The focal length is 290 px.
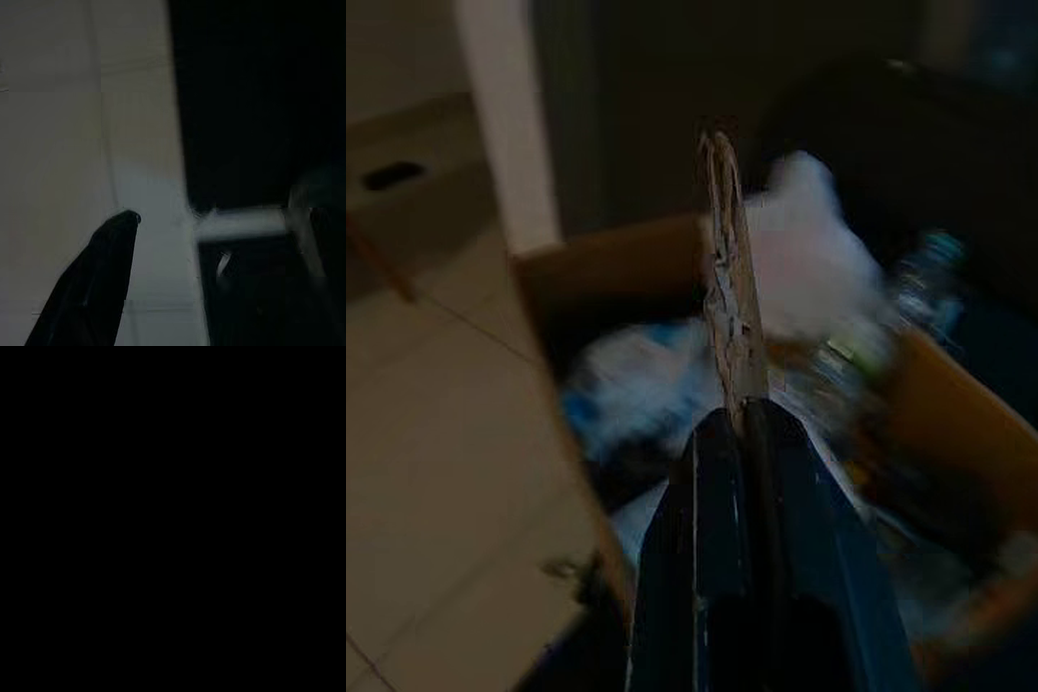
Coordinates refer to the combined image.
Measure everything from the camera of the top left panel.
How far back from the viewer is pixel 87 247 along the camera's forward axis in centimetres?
8.2

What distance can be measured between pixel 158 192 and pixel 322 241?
33.9 centimetres

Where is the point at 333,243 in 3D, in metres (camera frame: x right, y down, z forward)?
(0.049, 0.022, 0.086)

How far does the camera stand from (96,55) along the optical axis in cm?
44.4

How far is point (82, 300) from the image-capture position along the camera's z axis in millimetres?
68

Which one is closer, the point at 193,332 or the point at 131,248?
the point at 131,248

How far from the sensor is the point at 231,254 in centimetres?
38.9

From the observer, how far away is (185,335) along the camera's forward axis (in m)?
0.42

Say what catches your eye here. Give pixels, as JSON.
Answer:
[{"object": "pale floor", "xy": [50, 130]}]

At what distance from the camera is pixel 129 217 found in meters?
0.10

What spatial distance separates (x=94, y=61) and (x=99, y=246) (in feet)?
1.38

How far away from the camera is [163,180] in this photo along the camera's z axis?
0.42m

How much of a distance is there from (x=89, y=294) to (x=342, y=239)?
7.1 centimetres

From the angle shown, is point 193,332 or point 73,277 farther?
point 193,332

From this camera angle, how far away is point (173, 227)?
418 mm

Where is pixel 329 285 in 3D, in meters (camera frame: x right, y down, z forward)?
(0.049, 0.035, 0.088)
